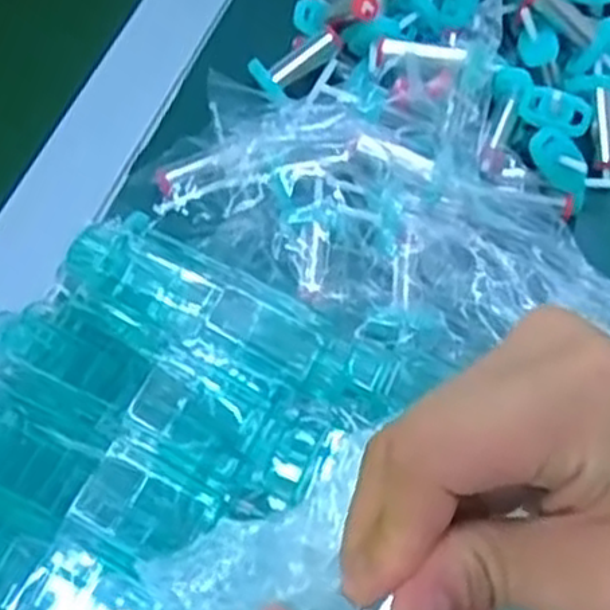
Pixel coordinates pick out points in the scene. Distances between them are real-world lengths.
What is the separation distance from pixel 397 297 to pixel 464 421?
160 millimetres

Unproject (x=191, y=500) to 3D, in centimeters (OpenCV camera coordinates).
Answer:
(-4.1, 7.1, 33.8)

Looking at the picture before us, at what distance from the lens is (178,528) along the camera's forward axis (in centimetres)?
33.5

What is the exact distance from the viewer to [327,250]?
0.37 m

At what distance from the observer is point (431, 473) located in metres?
0.21

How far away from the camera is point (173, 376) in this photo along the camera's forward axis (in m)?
0.36

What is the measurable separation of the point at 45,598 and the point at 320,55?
272 mm

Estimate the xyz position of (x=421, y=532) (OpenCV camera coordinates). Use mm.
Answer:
(27, 53, 214)

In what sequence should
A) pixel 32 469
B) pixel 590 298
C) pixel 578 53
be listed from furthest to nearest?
pixel 578 53, pixel 590 298, pixel 32 469

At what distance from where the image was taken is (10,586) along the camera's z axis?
0.32 meters

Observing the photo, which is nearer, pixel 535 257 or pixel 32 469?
pixel 32 469

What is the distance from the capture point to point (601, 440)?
201 mm

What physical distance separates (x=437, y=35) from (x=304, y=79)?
7.0cm

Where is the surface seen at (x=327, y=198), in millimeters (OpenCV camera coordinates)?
(9, -44, 374)

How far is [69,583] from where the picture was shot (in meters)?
0.32

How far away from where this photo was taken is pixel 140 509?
1.101 ft

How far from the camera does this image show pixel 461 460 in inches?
8.16

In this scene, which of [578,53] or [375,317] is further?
[578,53]

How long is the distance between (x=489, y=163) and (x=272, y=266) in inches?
4.38

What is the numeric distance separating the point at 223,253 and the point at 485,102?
0.14 m

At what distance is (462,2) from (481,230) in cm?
12.8

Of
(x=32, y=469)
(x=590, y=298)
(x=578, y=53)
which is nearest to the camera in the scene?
(x=32, y=469)

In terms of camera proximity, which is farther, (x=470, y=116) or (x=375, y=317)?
(x=470, y=116)
